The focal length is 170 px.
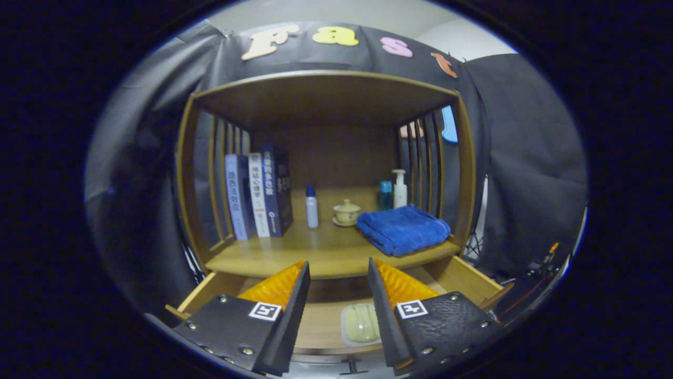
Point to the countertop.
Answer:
[315,253]

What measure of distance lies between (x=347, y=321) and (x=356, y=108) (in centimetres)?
54.0

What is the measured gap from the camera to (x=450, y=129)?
64.3 cm

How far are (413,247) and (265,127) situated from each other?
0.557 m

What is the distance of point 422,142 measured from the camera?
1.475 ft

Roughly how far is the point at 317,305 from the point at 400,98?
0.538 m

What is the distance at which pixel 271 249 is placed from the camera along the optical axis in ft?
1.137

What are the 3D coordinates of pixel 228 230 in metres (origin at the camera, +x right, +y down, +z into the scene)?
(-0.284, 0.099, 0.369)

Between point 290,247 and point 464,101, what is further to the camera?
point 464,101

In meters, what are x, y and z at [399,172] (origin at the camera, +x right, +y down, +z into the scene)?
(0.190, -0.088, 0.516)

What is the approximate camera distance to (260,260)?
0.295 meters

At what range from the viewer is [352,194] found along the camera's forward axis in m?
0.601

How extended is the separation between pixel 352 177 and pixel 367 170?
0.200 feet

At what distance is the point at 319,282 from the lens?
373mm

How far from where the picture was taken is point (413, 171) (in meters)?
0.506

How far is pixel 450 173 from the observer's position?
0.685m

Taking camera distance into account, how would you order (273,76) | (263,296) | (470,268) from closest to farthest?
(263,296) → (273,76) → (470,268)

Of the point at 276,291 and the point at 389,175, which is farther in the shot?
the point at 389,175
